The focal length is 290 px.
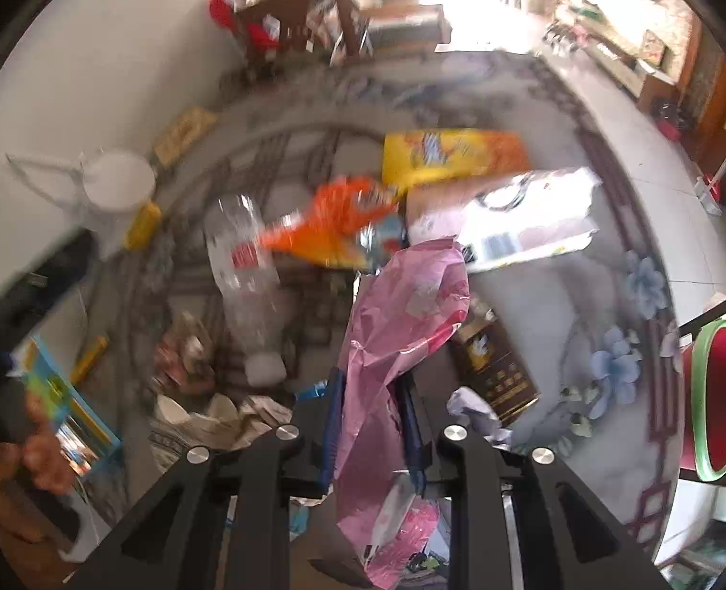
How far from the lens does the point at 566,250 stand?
200 millimetres

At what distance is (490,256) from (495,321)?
53 mm

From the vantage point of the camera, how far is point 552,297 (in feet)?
0.65

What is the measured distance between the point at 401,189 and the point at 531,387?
0.19 metres

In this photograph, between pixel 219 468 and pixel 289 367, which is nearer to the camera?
pixel 219 468

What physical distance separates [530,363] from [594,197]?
191 mm

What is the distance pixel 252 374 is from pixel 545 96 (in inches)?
19.54

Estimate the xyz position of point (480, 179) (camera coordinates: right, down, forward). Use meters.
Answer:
(0.095, -0.094, 0.211)

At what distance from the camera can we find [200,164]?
41.7cm

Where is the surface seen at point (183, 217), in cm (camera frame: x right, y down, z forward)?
(-26.8, -11.8, 36.7)

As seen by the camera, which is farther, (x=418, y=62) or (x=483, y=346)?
(x=418, y=62)

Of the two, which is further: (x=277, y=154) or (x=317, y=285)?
(x=277, y=154)

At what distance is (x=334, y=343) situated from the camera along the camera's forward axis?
0.23m

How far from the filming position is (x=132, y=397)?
276mm

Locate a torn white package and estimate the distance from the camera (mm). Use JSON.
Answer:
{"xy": [520, 214], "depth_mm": 193}

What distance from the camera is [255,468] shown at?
60mm

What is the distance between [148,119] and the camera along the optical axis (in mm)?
516

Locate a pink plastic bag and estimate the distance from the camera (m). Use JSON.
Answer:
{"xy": [406, 319], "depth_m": 0.109}

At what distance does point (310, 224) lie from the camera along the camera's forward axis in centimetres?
21.6
